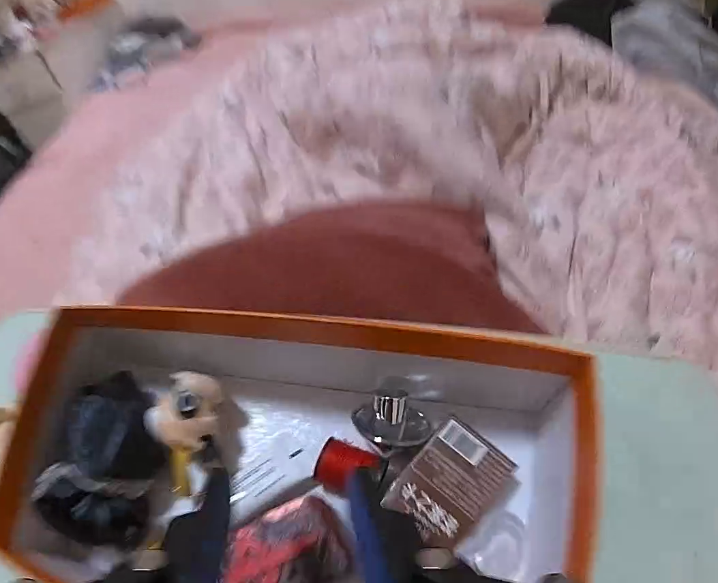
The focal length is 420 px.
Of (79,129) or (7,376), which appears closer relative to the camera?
(7,376)

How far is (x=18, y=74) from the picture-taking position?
90.9cm

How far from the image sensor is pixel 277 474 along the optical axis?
7.36 inches

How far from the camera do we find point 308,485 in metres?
0.18

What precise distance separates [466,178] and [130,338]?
1.120ft

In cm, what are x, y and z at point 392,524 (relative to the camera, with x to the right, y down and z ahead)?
(0.9, 5.3, 8.7)

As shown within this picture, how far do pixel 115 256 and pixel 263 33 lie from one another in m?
0.92

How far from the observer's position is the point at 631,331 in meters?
0.39

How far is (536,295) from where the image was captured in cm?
37.2

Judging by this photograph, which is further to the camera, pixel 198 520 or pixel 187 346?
pixel 187 346

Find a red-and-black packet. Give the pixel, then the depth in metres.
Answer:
(282, 556), 0.142 metres

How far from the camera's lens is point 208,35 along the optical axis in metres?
1.18

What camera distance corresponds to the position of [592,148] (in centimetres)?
60.5

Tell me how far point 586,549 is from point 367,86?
468mm

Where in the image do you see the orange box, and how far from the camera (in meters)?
(309,328), 0.164 meters

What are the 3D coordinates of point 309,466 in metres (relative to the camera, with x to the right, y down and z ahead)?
(-0.023, 0.084, 0.189)

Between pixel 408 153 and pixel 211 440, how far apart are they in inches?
14.28

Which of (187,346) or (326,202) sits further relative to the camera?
(326,202)

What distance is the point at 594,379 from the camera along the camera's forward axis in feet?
0.46
